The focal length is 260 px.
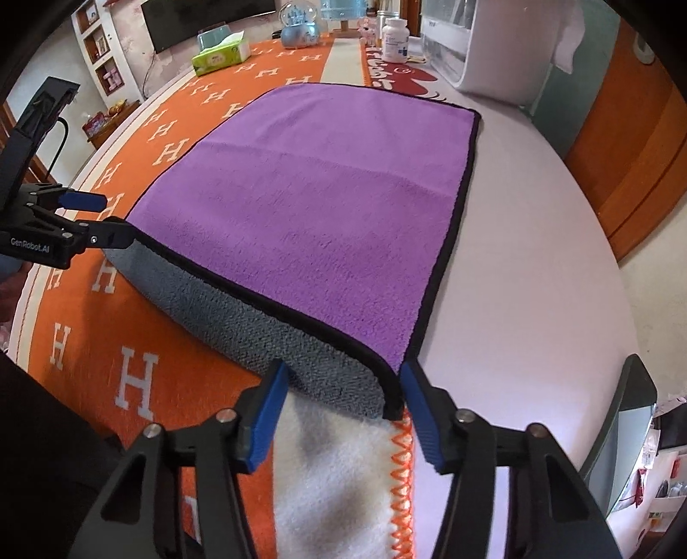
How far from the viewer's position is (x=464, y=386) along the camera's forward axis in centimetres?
13.2

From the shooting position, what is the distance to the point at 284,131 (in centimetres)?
22.9

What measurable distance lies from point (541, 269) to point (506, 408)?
0.110 m

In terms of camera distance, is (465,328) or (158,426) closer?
(158,426)

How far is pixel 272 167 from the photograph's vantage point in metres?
0.203

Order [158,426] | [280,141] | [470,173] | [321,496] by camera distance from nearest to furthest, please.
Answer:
1. [158,426]
2. [321,496]
3. [470,173]
4. [280,141]

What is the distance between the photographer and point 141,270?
0.505ft

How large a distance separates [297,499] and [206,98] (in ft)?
1.828

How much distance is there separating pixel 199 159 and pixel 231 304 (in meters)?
0.197

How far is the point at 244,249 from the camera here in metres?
0.166

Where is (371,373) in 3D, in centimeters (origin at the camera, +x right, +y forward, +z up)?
(1.2, 11.2, -3.4)

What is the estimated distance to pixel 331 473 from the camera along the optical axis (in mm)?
115

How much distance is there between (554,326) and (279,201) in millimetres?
223

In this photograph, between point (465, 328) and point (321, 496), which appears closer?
point (321, 496)

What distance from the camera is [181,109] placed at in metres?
0.318

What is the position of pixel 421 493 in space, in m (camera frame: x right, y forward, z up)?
(0.042, 0.108, -0.107)

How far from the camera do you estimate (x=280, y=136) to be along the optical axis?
0.738 feet
